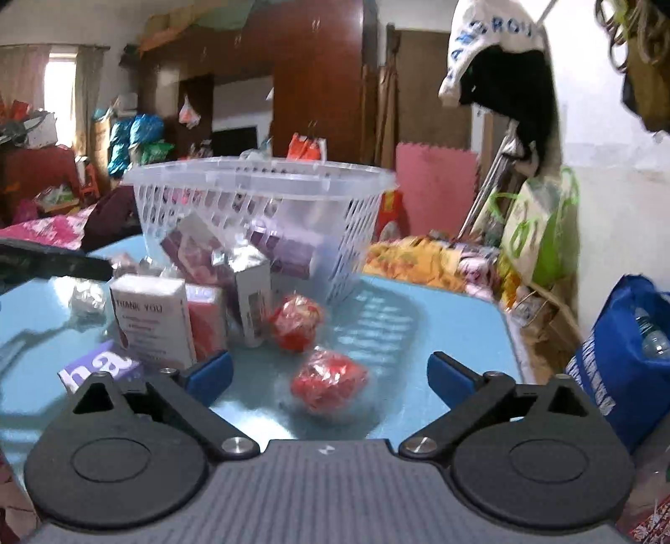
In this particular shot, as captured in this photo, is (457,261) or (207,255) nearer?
(207,255)

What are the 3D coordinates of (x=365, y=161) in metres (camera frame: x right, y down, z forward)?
(0.274, -0.960, 2.401)

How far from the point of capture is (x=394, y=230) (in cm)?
261.1

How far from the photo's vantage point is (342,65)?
2.05 meters

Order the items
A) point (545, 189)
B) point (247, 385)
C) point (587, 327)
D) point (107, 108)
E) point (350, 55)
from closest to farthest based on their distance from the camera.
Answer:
1. point (247, 385)
2. point (587, 327)
3. point (545, 189)
4. point (350, 55)
5. point (107, 108)

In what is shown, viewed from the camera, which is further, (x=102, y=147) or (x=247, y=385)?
(x=102, y=147)

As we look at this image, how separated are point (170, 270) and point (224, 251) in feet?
0.24

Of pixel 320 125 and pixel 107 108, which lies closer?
pixel 320 125

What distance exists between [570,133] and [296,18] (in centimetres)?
239.0

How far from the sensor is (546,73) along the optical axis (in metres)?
0.82

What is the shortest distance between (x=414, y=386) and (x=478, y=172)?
9.055 feet

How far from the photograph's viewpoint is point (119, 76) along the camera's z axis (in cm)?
262.2

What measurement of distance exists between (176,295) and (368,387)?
13.8 cm

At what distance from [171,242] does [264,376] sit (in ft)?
0.43

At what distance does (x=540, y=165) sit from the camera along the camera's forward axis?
1051 mm

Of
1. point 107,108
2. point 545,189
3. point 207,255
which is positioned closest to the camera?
point 207,255

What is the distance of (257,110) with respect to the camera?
2.88 m

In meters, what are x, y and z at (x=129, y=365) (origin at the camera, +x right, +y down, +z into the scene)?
(-0.113, 0.047, 0.144)

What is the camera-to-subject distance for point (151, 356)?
0.553ft

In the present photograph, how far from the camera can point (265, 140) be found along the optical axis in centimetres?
286.7

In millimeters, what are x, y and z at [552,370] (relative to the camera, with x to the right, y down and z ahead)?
(601, 246, 672)

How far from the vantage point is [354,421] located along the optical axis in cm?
17.7

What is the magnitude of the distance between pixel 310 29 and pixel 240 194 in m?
2.68
